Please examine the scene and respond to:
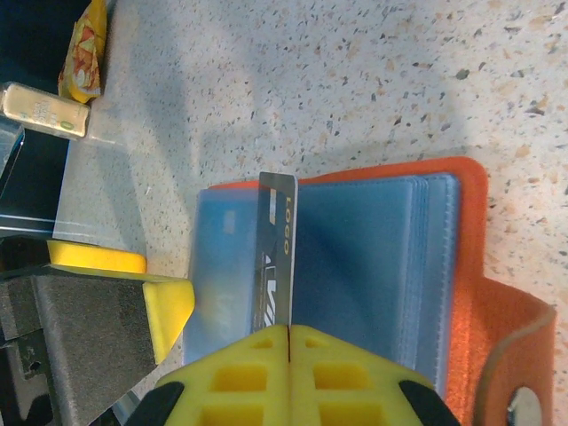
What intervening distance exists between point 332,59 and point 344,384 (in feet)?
0.406

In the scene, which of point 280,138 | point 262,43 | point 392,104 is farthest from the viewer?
point 262,43

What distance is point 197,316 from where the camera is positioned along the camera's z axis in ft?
0.546

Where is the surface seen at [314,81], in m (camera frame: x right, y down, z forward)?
(0.013, -0.059, 0.150)

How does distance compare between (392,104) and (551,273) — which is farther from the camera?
(392,104)

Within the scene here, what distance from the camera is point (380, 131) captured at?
12.2 centimetres

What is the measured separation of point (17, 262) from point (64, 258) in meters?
0.024

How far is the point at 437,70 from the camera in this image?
110mm

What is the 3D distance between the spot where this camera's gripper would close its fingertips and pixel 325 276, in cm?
3.0

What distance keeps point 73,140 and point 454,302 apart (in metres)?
0.549

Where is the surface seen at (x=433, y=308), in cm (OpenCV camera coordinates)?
(4.0, 2.5, 9.4)

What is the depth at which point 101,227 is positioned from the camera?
0.343 meters

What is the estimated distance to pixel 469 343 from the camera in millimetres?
87

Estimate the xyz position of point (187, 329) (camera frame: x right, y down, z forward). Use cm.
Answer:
(-4.9, 5.6, 17.2)

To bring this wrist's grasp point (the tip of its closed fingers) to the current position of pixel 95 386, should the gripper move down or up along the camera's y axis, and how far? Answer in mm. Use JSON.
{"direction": "down", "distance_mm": 28}

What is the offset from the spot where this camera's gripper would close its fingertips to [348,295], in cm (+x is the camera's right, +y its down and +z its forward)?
(1.8, -1.0, 1.7)

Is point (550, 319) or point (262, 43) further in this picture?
point (262, 43)

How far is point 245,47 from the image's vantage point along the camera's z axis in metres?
0.194

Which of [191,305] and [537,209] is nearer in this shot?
[537,209]

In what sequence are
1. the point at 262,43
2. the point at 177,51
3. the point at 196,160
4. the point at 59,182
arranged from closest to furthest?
the point at 262,43, the point at 196,160, the point at 177,51, the point at 59,182

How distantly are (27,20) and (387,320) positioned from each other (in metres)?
0.685

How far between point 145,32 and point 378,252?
33.0 centimetres

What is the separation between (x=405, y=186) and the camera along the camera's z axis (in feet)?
0.329

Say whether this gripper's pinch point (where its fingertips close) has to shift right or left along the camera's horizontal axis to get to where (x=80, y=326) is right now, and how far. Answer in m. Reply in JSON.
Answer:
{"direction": "left", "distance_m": 0.074}

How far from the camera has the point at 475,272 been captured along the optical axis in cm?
9.0

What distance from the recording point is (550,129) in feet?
0.282
